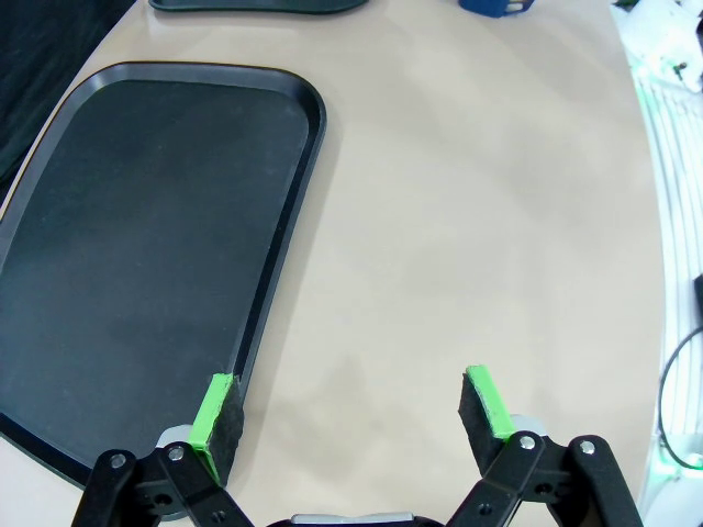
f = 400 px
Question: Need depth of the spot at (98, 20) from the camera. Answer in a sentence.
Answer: Its depth is about 33.2 cm.

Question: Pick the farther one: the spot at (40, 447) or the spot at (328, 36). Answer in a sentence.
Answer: The spot at (328, 36) sits farther back.

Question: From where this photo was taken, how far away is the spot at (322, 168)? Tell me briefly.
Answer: 28.2 cm from the camera.

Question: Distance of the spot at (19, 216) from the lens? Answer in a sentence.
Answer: The depth is 26.2 cm.

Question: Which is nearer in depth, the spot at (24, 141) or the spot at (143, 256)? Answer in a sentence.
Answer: The spot at (143, 256) is closer to the camera.

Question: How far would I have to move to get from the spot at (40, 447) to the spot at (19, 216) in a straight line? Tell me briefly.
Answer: About 19.8 cm.

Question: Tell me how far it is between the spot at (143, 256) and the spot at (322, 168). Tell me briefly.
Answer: About 14.4 cm.

